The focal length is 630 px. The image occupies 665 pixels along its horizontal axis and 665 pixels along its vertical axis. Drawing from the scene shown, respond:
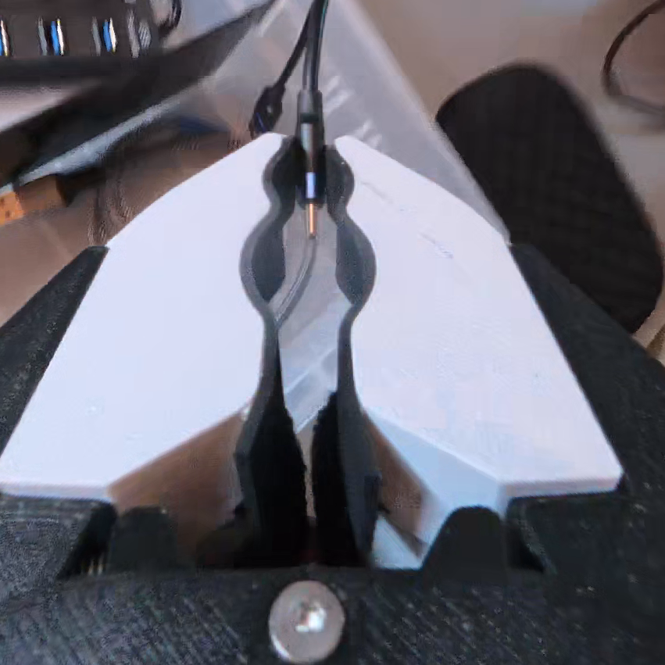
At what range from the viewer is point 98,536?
66 mm

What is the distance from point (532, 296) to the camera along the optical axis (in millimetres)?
88

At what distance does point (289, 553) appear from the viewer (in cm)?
29.1

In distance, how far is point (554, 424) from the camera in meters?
0.07

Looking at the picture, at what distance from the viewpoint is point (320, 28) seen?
144mm

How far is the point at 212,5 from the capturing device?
26.4cm

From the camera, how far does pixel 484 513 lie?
6.6 cm
